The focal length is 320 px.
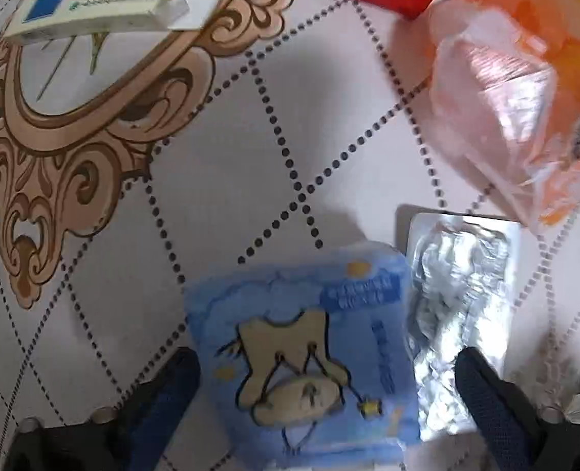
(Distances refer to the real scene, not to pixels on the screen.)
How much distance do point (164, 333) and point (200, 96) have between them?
9.8 centimetres

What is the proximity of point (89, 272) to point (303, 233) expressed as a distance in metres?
0.09

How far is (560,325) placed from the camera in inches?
5.22

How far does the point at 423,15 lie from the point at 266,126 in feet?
0.35

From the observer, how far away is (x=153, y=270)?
0.12 meters

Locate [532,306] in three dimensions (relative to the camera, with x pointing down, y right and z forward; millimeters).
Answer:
(36, 128, 130)

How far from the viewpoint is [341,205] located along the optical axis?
124 mm

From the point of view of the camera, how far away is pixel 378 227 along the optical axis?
127mm

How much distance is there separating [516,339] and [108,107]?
229 millimetres

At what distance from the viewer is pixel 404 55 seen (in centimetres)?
12.6

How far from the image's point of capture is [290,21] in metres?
0.12

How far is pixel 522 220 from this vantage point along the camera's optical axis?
0.13 meters

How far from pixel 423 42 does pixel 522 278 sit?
5.15 inches

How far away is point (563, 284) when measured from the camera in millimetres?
132

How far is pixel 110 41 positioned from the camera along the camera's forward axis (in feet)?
0.38

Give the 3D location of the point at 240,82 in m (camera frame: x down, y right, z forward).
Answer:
(-0.064, -0.021, 0.120)

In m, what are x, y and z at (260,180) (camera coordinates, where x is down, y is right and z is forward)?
(-0.021, -0.011, 0.122)

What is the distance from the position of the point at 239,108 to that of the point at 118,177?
0.06 meters
